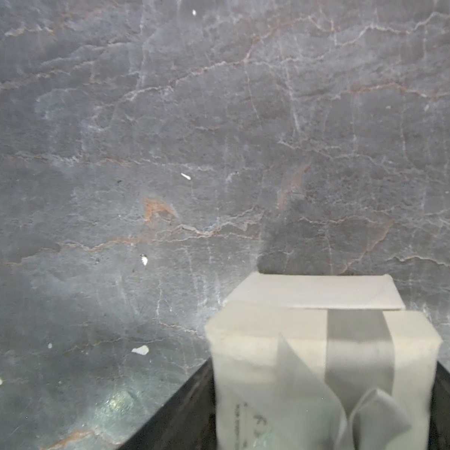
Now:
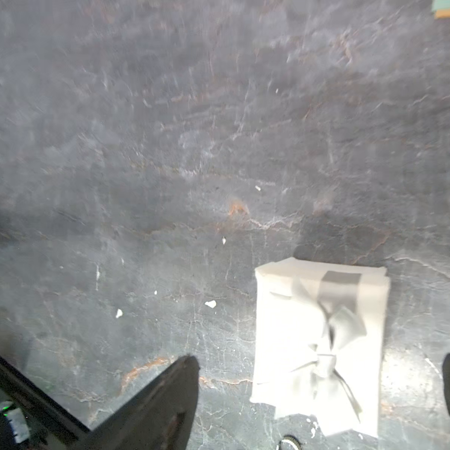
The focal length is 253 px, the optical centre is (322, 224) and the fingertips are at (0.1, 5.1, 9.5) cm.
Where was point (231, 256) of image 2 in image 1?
[160, 281]
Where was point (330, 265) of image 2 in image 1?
[314, 282]
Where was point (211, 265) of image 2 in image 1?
[132, 298]
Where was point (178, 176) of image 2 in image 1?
[47, 167]
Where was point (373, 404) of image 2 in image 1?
out of view
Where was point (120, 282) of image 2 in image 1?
out of view
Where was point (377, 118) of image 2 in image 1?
[362, 53]
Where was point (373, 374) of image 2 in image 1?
out of view
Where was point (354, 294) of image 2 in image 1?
[388, 360]
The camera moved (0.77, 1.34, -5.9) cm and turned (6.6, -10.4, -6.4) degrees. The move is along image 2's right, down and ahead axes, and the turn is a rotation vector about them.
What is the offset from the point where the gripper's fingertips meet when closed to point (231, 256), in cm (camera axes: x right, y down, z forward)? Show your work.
Match in image 1: (160, 281)
Lens distortion: small
Without the rotation = (160, 281) rotated by (-6.6, 10.4, 6.4) degrees = (209, 291)
Disparity in y = 291 - 256 = 35 px
Pixels from centre = 291 - 224 = 67 px
Depth = (focal length · move down - pixels from centre · move ahead) / disparity = (253 · 1.34 - 67 · (-5.9)) / 35 = (339.02 - (-395.3)) / 35 = 734.32 / 35 = 21.0 cm
Right of the camera ≈ -7.5 cm
Down from the camera ≈ 2.5 cm
From the fingertips = (right, down, depth) - fingertips = (-7.5, 2.5, 21.0) - (0.1, 5.1, 9.5) = (-7.6, -2.6, 11.5) cm
Between the fingers? no
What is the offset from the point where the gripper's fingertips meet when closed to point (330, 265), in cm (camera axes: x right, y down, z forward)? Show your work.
Match in image 1: (314, 282)
Lens distortion: small
Without the rotation = (314, 282) rotated by (-6.6, 10.4, 6.4) degrees = (352, 316)
Disparity in y = 316 - 265 = 51 px
Pixels from centre = 316 - 224 = 92 px
Depth = (focal length · move down - pixels from centre · move ahead) / disparity = (253 · 1.34 - 92 · (-5.9)) / 51 = (339.02 - (-542.8)) / 51 = 881.82 / 51 = 17.3 cm
Right of the camera ≈ 0.6 cm
Down from the camera ≈ 2.6 cm
From the fingertips = (right, down, depth) - fingertips = (0.6, 2.6, 17.3) - (0.1, 5.1, 9.5) = (0.5, -2.5, 7.8) cm
Between the fingers? no
